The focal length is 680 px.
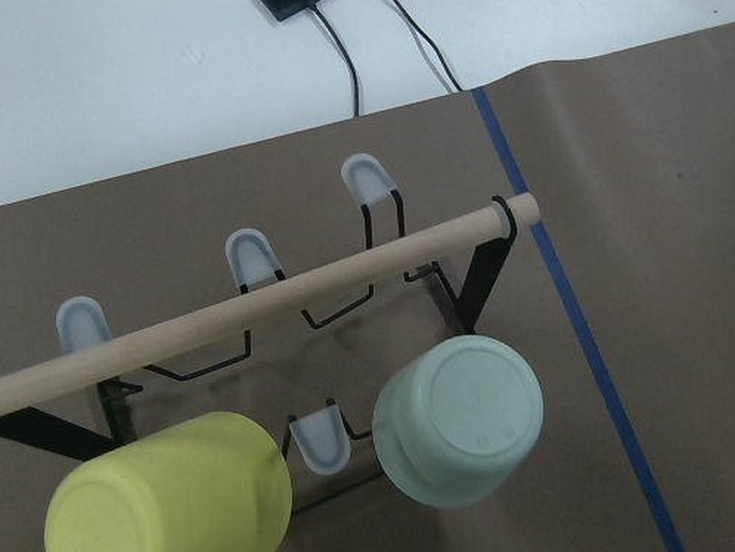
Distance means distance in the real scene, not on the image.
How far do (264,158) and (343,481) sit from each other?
232mm

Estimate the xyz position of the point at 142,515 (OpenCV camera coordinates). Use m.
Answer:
(-0.080, 0.085, 0.251)

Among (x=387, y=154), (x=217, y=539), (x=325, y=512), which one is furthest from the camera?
(x=387, y=154)

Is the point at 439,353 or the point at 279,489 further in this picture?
the point at 279,489

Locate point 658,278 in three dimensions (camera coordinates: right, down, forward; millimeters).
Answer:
(197, 2, 452)

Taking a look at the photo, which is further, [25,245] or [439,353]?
[25,245]

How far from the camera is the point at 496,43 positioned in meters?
0.658

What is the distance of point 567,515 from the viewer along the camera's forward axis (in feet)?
1.316

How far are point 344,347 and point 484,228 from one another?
0.178 metres

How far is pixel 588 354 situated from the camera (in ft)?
1.429

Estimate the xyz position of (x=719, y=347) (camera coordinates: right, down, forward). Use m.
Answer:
(0.228, 0.047, 0.434)

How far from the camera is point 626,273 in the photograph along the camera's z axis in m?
0.454

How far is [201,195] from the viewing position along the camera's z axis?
49.0 cm

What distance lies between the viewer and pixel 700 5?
2.200 feet

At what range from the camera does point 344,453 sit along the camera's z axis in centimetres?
30.3

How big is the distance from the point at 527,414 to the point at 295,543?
7.76 inches

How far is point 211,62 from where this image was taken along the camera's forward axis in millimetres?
656

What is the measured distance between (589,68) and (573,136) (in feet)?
0.206

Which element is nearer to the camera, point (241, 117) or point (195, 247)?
point (195, 247)

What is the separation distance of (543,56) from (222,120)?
312mm

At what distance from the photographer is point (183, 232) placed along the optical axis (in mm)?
480

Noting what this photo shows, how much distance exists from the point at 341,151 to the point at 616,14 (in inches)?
14.23

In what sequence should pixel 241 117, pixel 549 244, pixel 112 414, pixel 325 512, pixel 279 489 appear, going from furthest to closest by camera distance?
pixel 241 117
pixel 549 244
pixel 112 414
pixel 325 512
pixel 279 489
